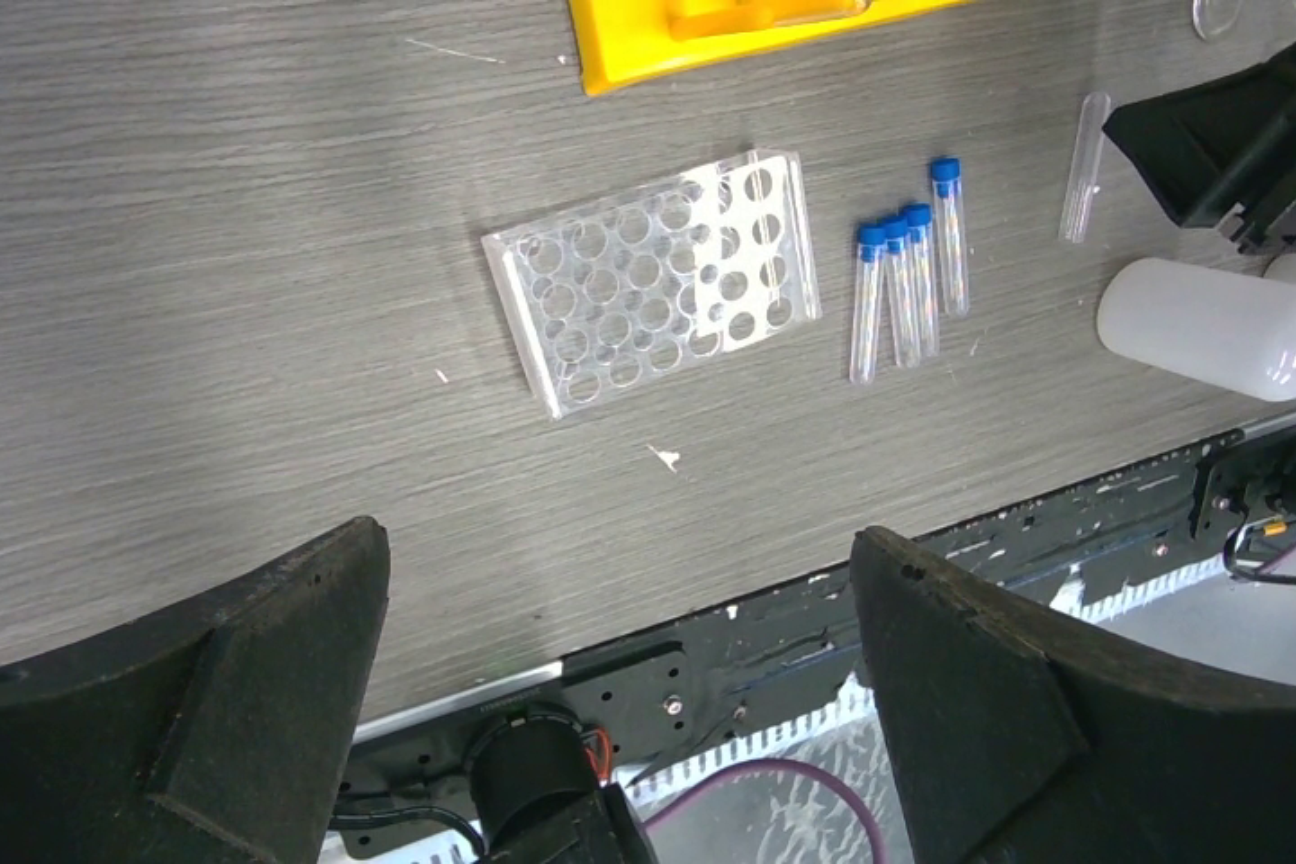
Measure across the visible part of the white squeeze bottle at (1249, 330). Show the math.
True size ~ 5.8 cm
Edge pixels: (1238, 391), (1259, 279)
Apparent size = sqrt((1259 - 1238)**2 + (391 - 279)**2) = 114 px
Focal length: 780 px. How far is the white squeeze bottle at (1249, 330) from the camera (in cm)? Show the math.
Distance from the camera = focal length * true size / apparent size = 780 * 5.8 / 114 = 39.7 cm
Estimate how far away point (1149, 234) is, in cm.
45.6
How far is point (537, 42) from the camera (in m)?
0.30
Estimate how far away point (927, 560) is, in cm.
11.7
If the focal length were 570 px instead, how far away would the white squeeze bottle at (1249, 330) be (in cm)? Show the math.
Distance from the camera = focal length * true size / apparent size = 570 * 5.8 / 114 = 29.0 cm
